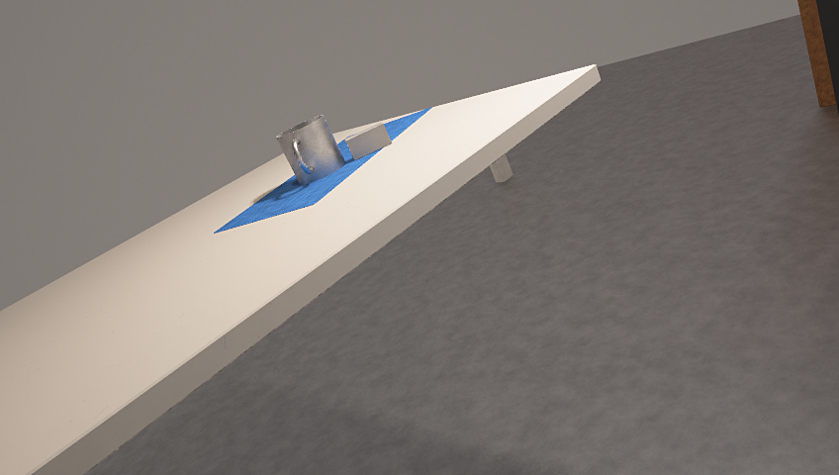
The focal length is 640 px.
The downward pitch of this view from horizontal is 18°.
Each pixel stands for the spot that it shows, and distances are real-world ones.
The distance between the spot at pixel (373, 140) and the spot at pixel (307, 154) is 11.8 centimeters.
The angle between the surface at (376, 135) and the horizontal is 90°.
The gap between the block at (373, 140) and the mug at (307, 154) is 1.5 centimeters.
